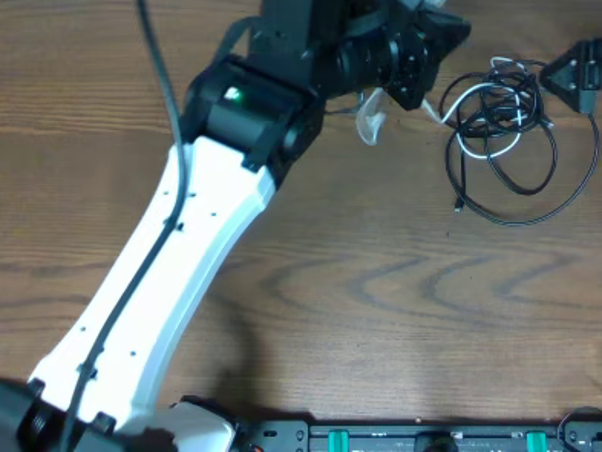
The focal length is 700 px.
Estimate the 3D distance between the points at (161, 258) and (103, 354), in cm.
6.4
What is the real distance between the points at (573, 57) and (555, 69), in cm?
3.2
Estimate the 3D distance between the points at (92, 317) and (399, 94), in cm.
29.8
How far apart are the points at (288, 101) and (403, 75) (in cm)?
14.2
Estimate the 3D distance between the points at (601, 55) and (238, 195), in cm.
36.8
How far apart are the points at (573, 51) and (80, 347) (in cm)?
47.7
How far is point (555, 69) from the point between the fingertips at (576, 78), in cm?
6.0
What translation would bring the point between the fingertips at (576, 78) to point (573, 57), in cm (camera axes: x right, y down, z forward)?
-2.5, -0.9, -7.9
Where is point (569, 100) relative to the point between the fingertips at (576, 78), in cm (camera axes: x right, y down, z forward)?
-2.9, 3.1, -7.5
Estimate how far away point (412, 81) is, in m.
0.570
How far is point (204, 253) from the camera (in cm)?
43.7
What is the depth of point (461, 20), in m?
0.625
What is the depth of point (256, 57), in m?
0.499
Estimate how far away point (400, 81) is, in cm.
58.3
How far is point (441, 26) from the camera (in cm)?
57.7
